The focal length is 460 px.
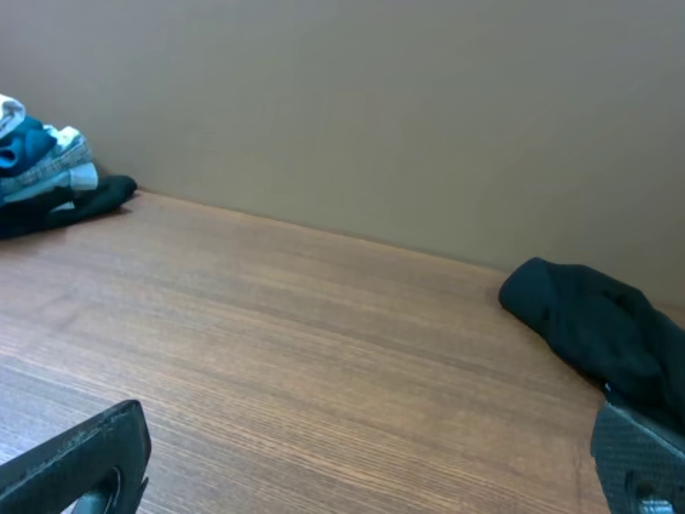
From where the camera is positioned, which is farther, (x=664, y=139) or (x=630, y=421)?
(x=664, y=139)

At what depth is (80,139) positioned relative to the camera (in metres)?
0.633

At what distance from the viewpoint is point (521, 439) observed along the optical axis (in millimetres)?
339

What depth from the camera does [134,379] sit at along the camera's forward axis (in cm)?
37.3

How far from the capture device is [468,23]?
49.3 centimetres

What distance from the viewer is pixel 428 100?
1.785 ft

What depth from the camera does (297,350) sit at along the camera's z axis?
1.371 feet

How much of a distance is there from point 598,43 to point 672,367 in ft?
1.086

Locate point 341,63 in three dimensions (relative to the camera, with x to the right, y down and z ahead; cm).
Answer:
(0.0, -23.4, 56.0)

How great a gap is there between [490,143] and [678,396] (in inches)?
13.14

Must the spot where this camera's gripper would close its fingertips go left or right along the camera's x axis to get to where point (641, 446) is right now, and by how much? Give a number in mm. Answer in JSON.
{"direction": "right", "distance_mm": 44}

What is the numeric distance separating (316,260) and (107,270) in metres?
0.230

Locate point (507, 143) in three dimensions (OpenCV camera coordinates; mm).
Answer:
(196, -135, 534)

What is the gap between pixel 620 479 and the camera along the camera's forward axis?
0.082 m

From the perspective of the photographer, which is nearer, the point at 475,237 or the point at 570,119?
the point at 570,119

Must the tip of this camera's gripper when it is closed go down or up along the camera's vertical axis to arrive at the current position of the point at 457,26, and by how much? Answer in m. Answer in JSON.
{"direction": "up", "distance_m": 0.288}

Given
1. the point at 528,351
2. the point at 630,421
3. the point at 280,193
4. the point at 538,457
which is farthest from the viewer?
the point at 280,193

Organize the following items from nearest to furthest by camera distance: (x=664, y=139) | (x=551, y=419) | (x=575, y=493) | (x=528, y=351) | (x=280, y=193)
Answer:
(x=575, y=493), (x=551, y=419), (x=528, y=351), (x=664, y=139), (x=280, y=193)

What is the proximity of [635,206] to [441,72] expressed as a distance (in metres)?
0.276

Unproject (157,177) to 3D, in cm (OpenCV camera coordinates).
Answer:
(-28.2, -12.2, 73.5)

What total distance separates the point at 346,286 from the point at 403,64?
0.267 metres

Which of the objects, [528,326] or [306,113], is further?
[306,113]

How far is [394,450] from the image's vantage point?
324mm

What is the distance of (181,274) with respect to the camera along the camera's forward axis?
525 millimetres

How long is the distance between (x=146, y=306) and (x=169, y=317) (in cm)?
3.2

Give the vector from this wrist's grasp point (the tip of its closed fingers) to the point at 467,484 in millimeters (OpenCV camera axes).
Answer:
(76, 117, 207)

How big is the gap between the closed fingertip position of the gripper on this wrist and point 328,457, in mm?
243
